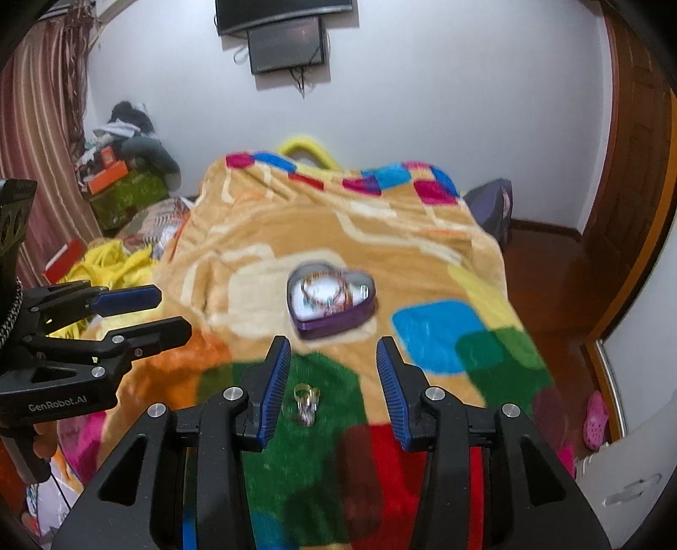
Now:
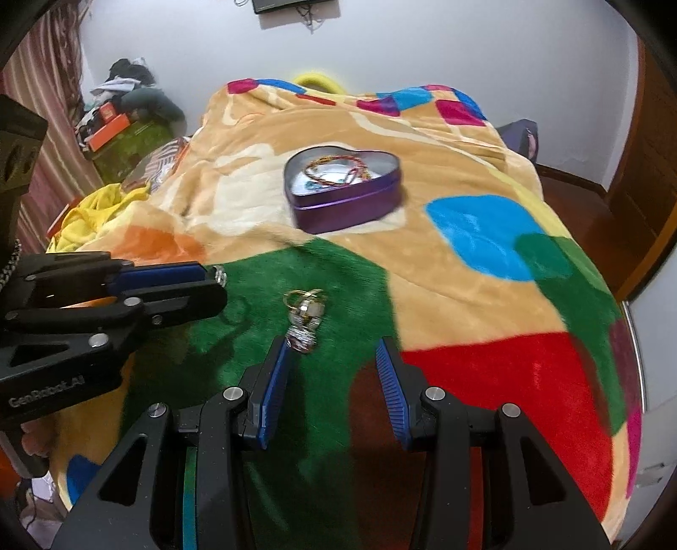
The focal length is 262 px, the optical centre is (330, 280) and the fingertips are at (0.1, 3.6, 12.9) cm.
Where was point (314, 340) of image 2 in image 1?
[314, 419]
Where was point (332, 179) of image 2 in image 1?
[323, 296]
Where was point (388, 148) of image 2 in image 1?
[367, 259]
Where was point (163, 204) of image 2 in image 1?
[183, 296]
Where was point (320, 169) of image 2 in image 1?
[313, 284]
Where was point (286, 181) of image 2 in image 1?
[288, 293]
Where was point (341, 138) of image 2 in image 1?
[330, 247]
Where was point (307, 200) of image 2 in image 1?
[307, 321]
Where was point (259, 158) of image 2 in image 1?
[262, 258]
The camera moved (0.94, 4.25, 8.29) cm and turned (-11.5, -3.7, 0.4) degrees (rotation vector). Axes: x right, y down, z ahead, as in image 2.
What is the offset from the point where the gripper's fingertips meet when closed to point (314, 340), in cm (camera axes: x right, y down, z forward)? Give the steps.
Same point in image 1: (314, 419)
Lens distortion: too large to triangulate
Depth by eye ≈ 12.8 cm
Right of the camera = (x − centre x) × depth ÷ focal length = (314 − 330) × 12.8 ÷ 262 = -0.8 cm
Down from the camera = (y − centre y) × depth ÷ focal length = (340 − 280) × 12.8 ÷ 262 = 2.9 cm
Offset = (right, down, depth) − fingertips = (-0.8, 2.9, 12.8) − (0.1, 3.6, 12.9) = (-0.9, -0.7, -0.1) cm
Between the fingers? yes
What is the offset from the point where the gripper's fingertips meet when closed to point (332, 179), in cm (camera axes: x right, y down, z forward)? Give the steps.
Same point in image 1: (323, 296)
Lens distortion: too large to triangulate
Depth by eye ≈ 20.3 cm
Right of the camera ≈ 0.2 cm
Down from the camera ≈ -8.2 cm
Offset = (right, down, depth) − fingertips = (0.2, -8.2, 20.3) − (0.1, 3.6, 12.9) = (0.1, -11.8, 7.4) cm
Between the fingers? no
